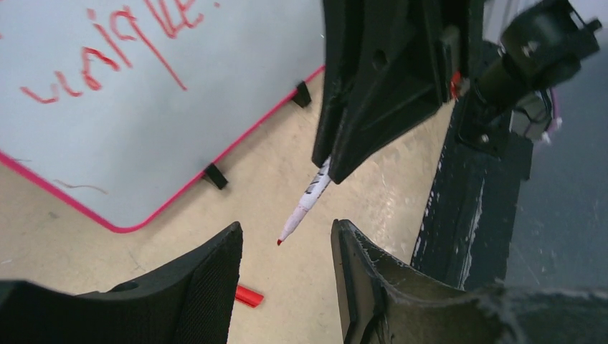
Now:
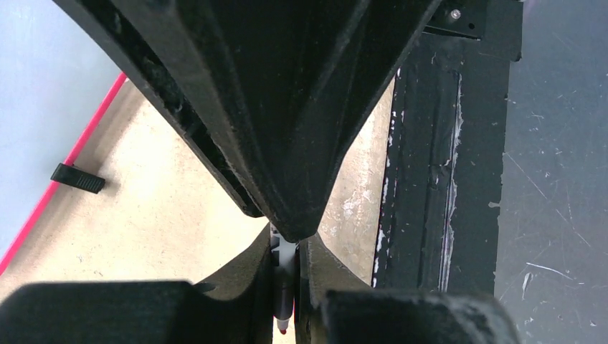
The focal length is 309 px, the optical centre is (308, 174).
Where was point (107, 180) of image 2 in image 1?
[228, 181]
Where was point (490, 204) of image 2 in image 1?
[495, 279]
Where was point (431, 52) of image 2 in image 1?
[465, 159]
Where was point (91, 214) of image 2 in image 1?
[208, 203]
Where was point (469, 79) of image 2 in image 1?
[490, 184]
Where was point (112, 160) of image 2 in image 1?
[236, 169]
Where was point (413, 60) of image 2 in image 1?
[450, 161]
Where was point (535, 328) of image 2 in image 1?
out of view
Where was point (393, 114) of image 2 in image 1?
[431, 194]
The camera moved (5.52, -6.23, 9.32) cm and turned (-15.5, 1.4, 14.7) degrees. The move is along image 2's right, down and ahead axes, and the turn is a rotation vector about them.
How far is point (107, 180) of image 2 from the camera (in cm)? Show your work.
Match in image 1: (228, 181)
Lens distortion: small
Corrected for the turn = (228, 181) rotated by (15.5, -1.4, -14.7) degrees = (212, 119)
Shift in x = 212 - 107 = 105 px
Pixels from centre = 212 - 308 = -96 px
Depth = (focal length * move right - pixels from centre * move ahead) / shift = (309 * 5.52 - (-96) * 9.32) / 105 = (1705.68 - (-894.72)) / 105 = 2600.4 / 105 = 24.8 cm
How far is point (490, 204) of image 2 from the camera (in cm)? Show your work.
Match in image 1: (495, 279)
Lens distortion: small
Corrected for the turn = (495, 279) rotated by (15.5, -1.4, -14.7) degrees = (488, 145)
Shift in y = 145 - 204 = -59 px
Pixels from centre = 145 - 174 = -29 px
Depth = (focal length * move down - pixels from centre * move ahead) / shift = (309 * (-6.23) - (-29) * 9.32) / (-59) = (-1925.07 - (-270.28)) / (-59) = -1654.79 / (-59) = 28.0 cm
